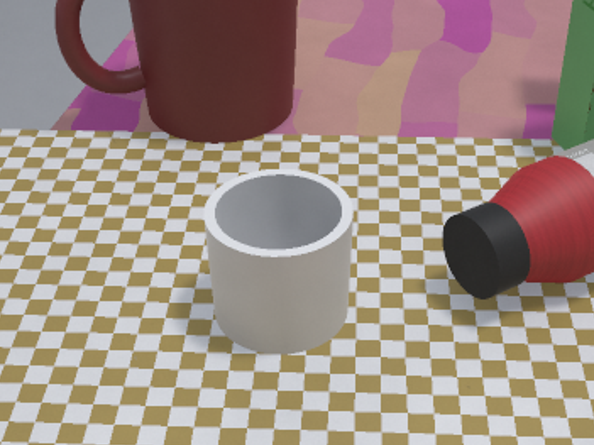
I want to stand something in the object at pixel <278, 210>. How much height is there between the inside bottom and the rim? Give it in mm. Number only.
36
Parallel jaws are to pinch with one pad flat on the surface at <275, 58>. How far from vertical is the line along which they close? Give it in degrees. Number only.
87
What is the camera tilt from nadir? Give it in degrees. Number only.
53
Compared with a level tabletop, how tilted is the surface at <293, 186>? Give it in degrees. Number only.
89
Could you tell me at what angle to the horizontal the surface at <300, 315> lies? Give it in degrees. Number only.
88
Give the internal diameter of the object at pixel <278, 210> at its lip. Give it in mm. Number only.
41
